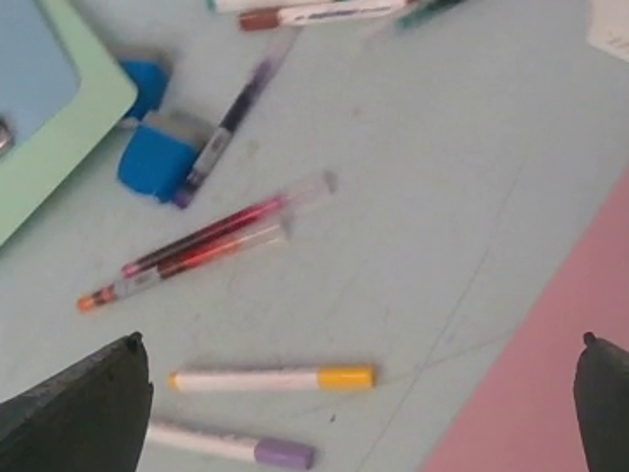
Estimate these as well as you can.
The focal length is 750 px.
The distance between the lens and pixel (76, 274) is 49.9 cm.
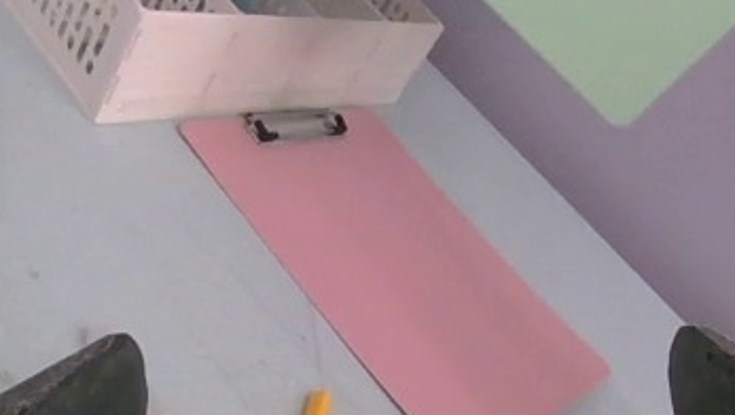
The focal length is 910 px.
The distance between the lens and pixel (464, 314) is 65.8 cm.
